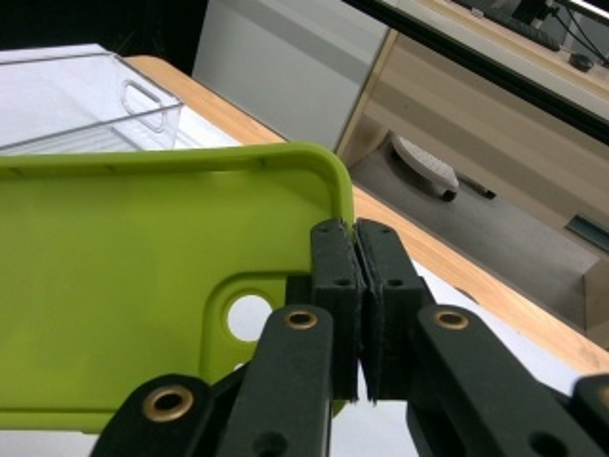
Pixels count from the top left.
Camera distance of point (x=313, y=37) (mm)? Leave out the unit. 1454
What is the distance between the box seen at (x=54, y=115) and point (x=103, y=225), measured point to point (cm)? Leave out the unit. 36.1
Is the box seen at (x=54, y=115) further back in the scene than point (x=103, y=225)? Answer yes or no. Yes.
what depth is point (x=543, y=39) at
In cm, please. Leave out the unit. 135.2
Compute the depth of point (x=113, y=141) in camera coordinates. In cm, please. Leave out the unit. 40.5
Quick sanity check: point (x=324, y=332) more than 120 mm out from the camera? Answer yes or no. No.
